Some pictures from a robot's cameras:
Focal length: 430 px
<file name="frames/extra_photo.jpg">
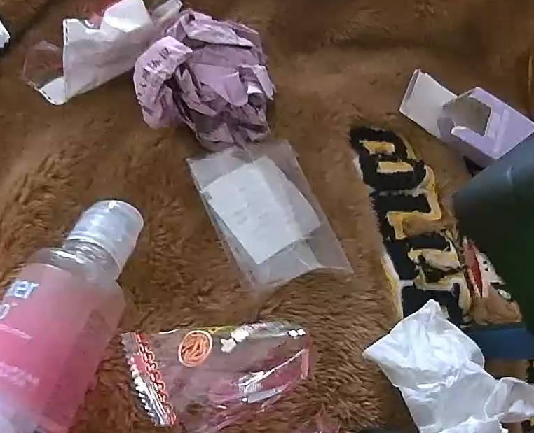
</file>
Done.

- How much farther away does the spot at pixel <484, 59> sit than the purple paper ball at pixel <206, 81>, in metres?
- ~0.093 meters
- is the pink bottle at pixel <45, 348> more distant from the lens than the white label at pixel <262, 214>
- nope
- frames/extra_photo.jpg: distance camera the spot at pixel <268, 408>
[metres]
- ~0.155 meters
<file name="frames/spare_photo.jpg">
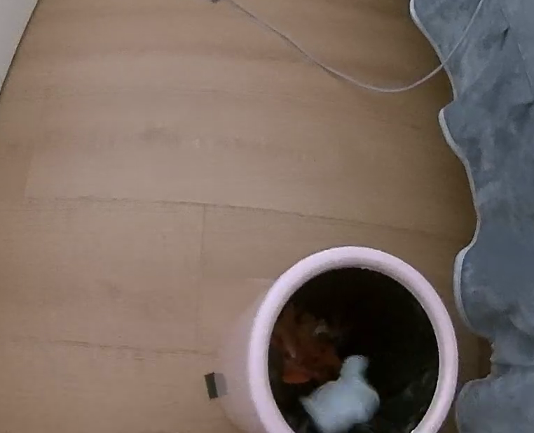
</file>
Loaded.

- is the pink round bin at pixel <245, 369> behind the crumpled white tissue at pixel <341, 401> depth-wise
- nope
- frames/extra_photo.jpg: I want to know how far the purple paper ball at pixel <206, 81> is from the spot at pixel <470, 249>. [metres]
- ~0.166 meters
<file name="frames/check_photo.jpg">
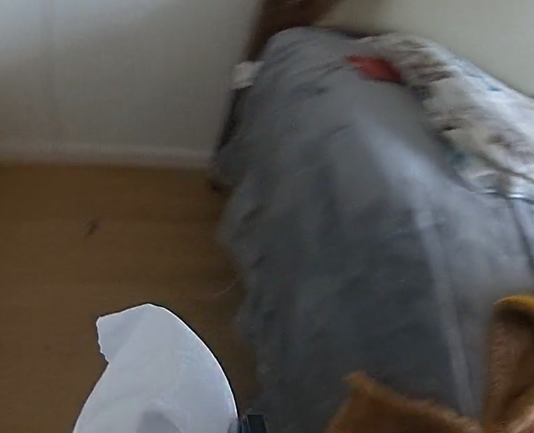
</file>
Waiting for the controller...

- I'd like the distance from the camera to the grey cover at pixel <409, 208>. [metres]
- ~0.469 meters
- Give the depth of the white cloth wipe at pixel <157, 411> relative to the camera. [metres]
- ~0.086 meters
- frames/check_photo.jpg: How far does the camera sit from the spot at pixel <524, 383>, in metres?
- ~0.341 meters
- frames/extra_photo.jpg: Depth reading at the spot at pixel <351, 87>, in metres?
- ~0.258 meters
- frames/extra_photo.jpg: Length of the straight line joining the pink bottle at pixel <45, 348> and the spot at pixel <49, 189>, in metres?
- ~0.087 meters
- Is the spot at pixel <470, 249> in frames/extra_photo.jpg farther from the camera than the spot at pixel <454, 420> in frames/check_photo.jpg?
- nope
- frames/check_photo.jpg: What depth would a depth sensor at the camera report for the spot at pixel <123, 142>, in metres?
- ~1.122 meters
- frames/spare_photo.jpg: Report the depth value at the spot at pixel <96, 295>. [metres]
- ~0.473 meters
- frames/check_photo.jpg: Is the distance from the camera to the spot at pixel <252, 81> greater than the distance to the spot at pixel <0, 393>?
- yep
